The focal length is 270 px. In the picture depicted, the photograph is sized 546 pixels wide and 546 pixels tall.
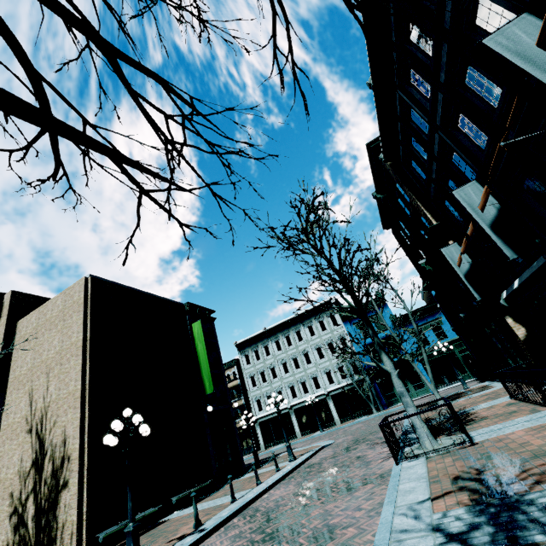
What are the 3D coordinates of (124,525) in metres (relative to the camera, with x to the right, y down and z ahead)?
(-5.56, 9.50, 10.26)

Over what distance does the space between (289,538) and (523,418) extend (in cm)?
709

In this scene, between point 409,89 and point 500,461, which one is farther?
point 409,89

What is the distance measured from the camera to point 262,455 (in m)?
28.6

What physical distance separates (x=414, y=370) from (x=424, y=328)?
4.55 meters

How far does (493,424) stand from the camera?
8.24 m

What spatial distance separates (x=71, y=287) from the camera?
14938 millimetres

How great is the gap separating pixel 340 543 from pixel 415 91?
46.1ft

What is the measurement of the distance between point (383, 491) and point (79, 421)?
1177 centimetres

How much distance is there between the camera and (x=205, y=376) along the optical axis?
18.2 m

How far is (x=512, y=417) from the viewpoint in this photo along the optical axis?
27.0ft

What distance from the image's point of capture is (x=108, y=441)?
7.45 metres

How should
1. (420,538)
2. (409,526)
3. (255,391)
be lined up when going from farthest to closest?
(255,391), (409,526), (420,538)

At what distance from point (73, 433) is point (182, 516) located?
5611 mm

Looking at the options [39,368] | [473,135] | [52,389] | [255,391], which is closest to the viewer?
[473,135]

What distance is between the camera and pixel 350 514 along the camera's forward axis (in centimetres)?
577

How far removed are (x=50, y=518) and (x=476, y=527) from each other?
14.3 metres

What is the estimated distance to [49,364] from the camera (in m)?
13.6

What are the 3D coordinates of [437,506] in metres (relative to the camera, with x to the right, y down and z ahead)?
(2.72, 3.87, 4.53)

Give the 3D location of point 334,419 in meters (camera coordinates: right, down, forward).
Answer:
(6.95, 16.43, 30.66)

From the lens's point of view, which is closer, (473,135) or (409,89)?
(473,135)

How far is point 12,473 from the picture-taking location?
479 inches

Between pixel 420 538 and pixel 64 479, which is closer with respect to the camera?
pixel 420 538
